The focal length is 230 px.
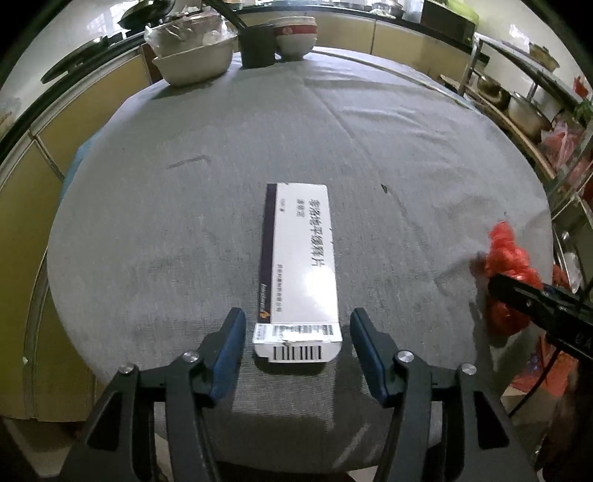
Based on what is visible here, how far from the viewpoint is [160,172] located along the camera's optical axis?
195 mm

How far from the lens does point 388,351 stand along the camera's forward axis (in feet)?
0.26

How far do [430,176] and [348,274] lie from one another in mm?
149

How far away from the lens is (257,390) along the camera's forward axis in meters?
0.11

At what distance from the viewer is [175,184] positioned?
186 mm

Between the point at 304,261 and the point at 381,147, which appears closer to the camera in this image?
the point at 304,261

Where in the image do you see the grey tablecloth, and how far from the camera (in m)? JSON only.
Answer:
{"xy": [222, 141], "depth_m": 0.215}

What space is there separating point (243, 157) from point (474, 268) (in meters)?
0.23

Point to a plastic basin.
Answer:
(193,62)

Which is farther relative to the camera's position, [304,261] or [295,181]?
[295,181]

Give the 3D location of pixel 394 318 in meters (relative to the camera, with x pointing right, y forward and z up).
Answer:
(0.064, 0.134, -0.042)

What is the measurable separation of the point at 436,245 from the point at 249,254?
0.480ft

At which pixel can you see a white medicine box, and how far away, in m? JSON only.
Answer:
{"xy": [300, 270], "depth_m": 0.132}

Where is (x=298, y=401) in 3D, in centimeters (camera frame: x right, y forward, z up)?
(0.1, 11.1, -8.5)

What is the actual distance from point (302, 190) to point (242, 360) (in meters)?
0.12

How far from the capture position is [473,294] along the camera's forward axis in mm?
139

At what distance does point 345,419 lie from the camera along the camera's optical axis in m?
0.10

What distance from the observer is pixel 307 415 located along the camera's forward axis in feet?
0.35

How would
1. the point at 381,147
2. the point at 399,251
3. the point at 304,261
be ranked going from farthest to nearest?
the point at 381,147, the point at 399,251, the point at 304,261

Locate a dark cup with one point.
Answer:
(257, 46)

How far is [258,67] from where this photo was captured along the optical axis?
351 millimetres
